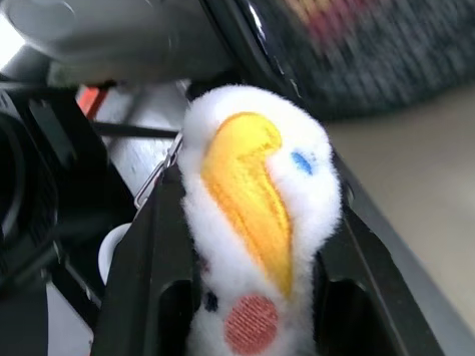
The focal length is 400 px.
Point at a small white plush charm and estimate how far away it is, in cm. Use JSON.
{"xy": [262, 203], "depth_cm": 6.4}
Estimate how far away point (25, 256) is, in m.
0.190
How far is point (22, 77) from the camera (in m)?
0.327
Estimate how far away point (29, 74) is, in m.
0.326
